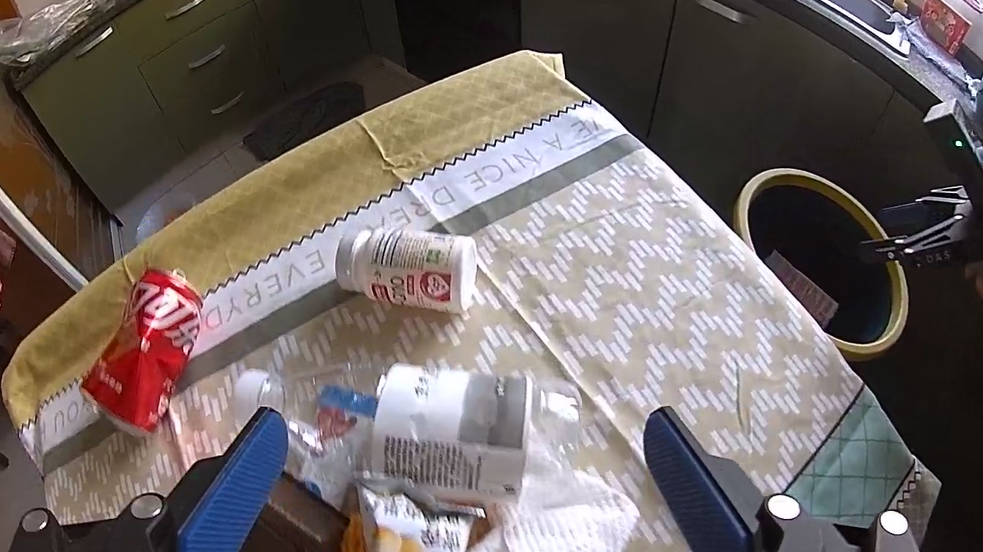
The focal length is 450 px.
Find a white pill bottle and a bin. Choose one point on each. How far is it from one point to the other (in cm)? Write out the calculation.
White pill bottle: pixel (407, 269), depth ≈ 25.6 cm
Bin: pixel (763, 184), depth ≈ 39.1 cm
Offset in the image plane ≈ 36.0 cm
Depth offset = 39.1 − 25.6 = 13.5 cm
Total distance = √(offset in the image plane² + depth offset²) = √(36.0² + 13.5²) = 38.4 cm
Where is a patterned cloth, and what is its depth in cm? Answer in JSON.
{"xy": [653, 280], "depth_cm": 28.7}
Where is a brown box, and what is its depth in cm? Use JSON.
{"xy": [293, 551], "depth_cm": 17.6}
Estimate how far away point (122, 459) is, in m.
0.241
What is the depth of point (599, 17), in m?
0.755
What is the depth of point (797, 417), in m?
0.224
